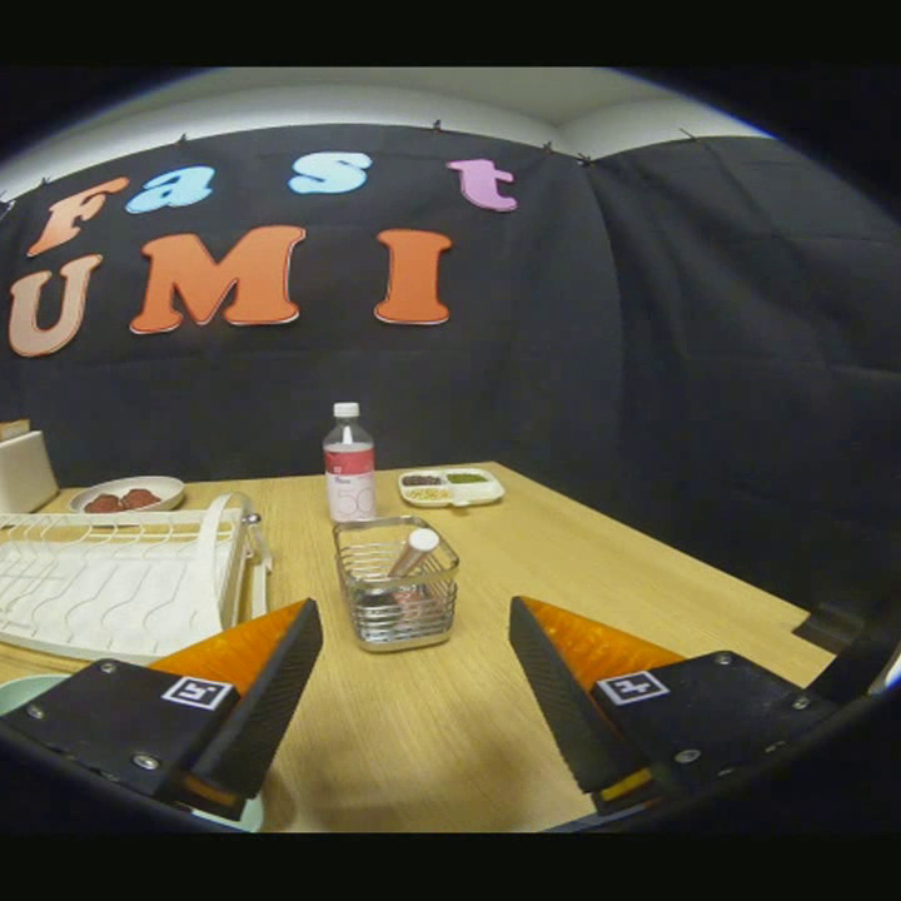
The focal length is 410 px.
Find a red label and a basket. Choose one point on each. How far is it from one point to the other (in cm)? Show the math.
Red label: pixel (343, 461), depth ≈ 46.7 cm
Basket: pixel (404, 608), depth ≈ 25.2 cm
Gap across the image ≈ 13.3 cm
Depth gap = 46.7 - 25.2 = 21.5 cm
Total distance = √(gap across the image² + depth gap²) = √(13.3² + 21.5²) = 25.3 cm
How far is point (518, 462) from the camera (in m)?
0.853
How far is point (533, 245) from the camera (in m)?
0.743
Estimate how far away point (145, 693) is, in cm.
6.4
